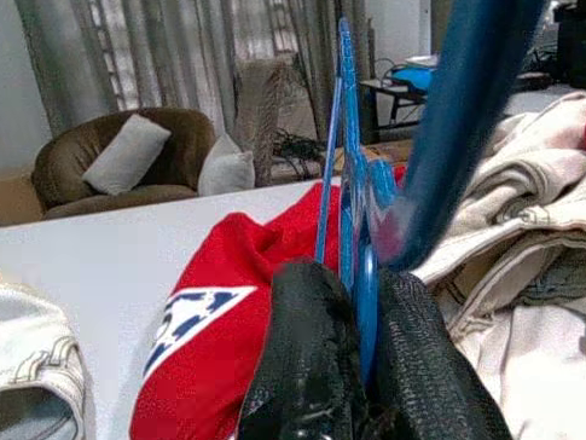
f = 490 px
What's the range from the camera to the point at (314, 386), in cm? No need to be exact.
6 cm
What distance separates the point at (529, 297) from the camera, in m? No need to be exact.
0.32 m
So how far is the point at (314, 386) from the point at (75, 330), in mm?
442 mm
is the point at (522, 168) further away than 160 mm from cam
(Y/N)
Y
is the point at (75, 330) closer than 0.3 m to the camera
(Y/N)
N
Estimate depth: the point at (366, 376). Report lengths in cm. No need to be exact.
7 cm
